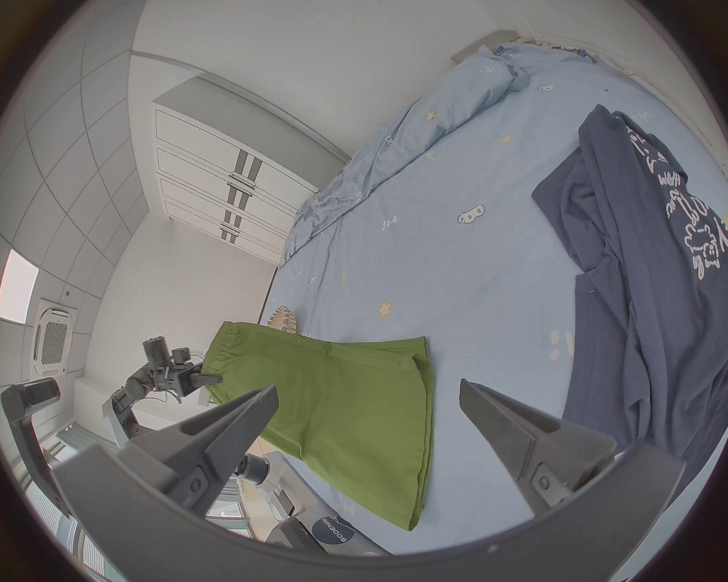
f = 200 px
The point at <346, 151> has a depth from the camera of 1508 millimeters.
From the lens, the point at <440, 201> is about 374 millimeters away.
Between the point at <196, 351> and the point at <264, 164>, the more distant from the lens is the point at <196, 351>.
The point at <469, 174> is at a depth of 333 millimeters.
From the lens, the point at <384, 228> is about 504 millimeters away.
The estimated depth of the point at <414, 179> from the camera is 482 millimeters.
